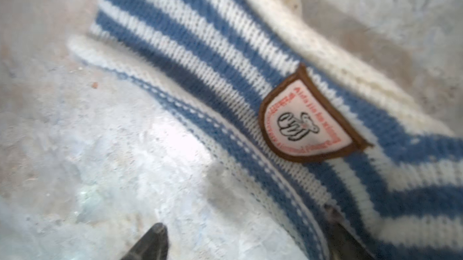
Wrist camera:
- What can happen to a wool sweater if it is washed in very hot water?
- It can shrink
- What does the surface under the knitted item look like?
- Pale, mottled and slightly shiny
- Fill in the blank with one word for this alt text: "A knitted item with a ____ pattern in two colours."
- Striped
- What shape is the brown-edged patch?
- Like a rounded shield
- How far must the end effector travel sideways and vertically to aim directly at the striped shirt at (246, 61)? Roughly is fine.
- Right: 0 cm, then up: 7 cm.
